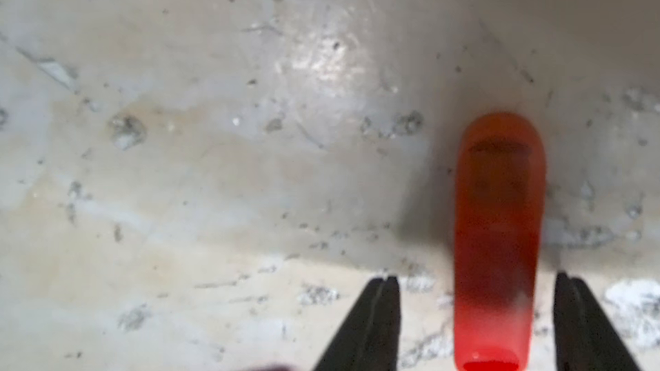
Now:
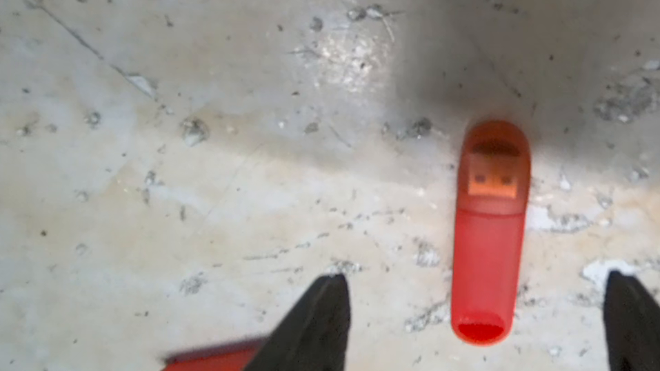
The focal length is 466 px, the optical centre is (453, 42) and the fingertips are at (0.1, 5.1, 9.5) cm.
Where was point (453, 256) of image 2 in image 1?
[453, 280]
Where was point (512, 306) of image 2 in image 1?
[527, 339]
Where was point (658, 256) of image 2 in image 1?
out of view
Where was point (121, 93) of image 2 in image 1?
[31, 84]
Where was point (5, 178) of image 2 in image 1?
out of view
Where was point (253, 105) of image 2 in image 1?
[200, 97]
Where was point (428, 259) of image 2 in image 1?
[420, 283]
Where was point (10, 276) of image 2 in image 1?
out of view
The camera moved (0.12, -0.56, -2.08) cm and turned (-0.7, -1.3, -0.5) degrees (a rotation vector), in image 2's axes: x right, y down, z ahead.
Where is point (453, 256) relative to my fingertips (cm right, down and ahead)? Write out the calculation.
Match in image 1: (453, 280)
Lens distortion: small, but non-square pixels can throw off triangulation
Depth: about 12.6 cm
Right of the camera: about 0.0 cm
Down from the camera: about 5.4 cm
Offset = (right, down, depth) - fingertips = (0.0, 5.4, 12.6) - (0.1, 5.1, 9.5) = (-0.1, 0.3, 3.1) cm
Between the fingers? no
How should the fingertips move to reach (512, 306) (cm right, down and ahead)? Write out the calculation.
Match in image 1: (527, 339)
Lens distortion: small
Without the rotation = (527, 339) rotated by (0.7, 1.3, 0.5) degrees = (535, 333)
Parallax in y = 333 - 306 = 27 px
Pixels from centre = 333 - 42 = 291 px
Depth = (focal length * move down - pixels from centre * move ahead) / parallax = (466 * (-0.56) - 291 * (-2.08)) / 27 = (-260.96 - (-605.28)) / 27 = 344.32 / 27 = 12.8 cm
Right of the camera: about 1.6 cm
Down from the camera: about 6.8 cm
Offset = (right, down, depth) - fingertips = (1.6, 6.8, 12.8) - (0.1, 5.1, 9.5) = (1.5, 1.7, 3.3) cm
Between the fingers? no
